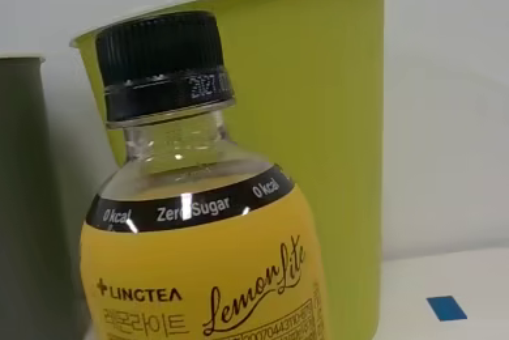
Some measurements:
the black cap at (140, 68) / the yellow bottle at (205, 289) distance: 2.0 in
sensor-to-yellow bottle at (205, 289) distance: 4.3 in
the black cap at (140, 68)_width: 1.1 in
depth at the light green bin at (307, 80): 10.6 in
depth reading for the black cap at (140, 68): 4.4 in
